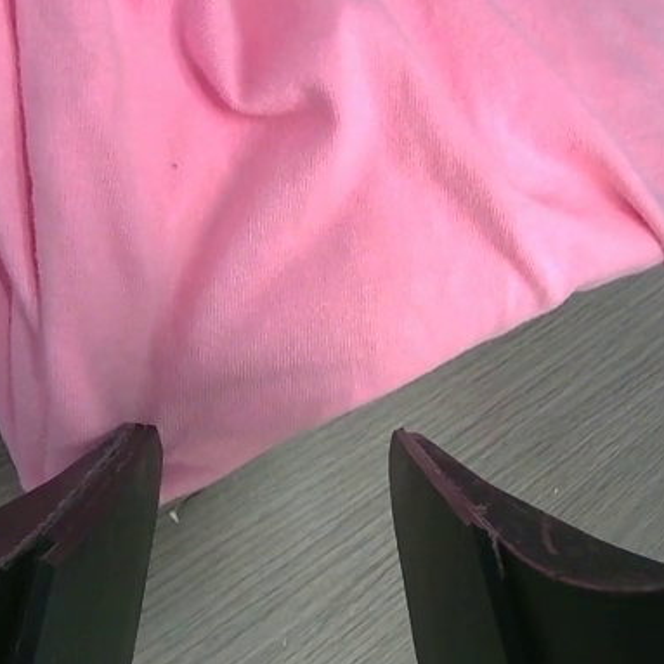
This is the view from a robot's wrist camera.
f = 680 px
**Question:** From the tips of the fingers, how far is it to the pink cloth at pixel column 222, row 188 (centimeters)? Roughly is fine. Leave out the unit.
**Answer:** 6

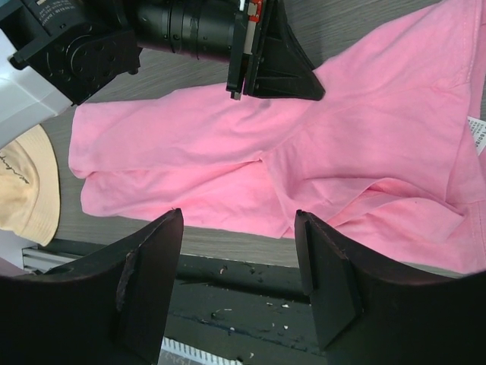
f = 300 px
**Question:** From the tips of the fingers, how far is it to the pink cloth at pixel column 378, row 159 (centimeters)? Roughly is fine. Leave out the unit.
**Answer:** 20

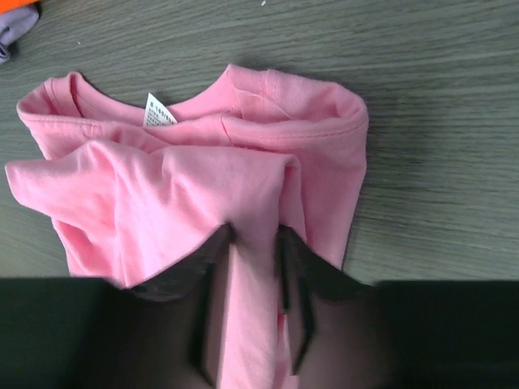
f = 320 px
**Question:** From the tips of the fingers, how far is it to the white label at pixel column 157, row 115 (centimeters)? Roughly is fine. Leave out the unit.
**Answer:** 10

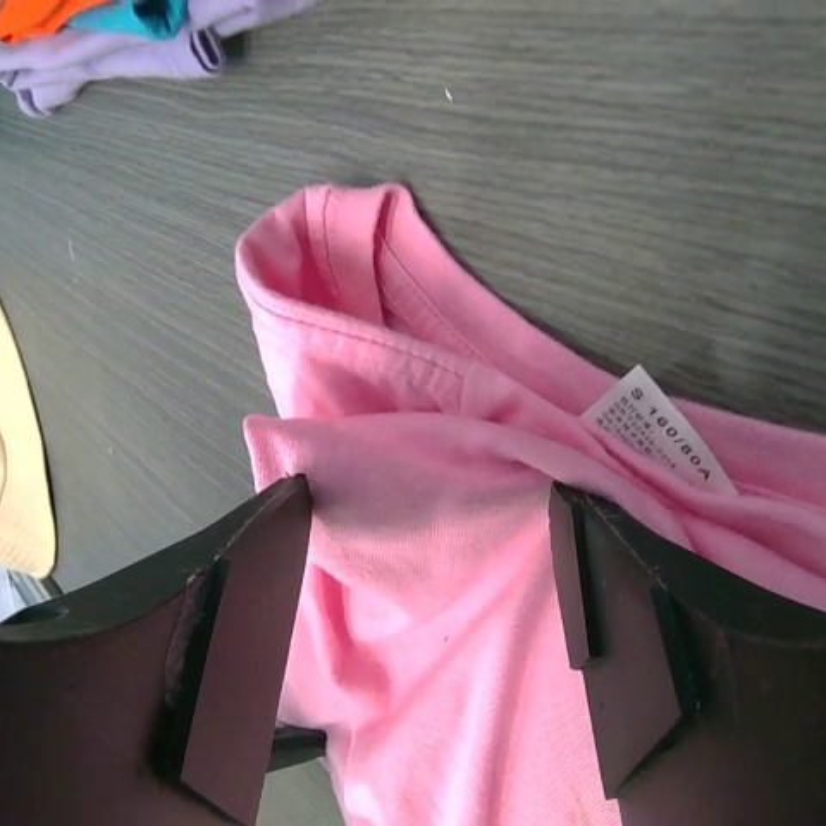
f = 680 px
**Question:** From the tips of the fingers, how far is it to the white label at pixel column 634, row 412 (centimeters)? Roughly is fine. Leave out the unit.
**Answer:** 5

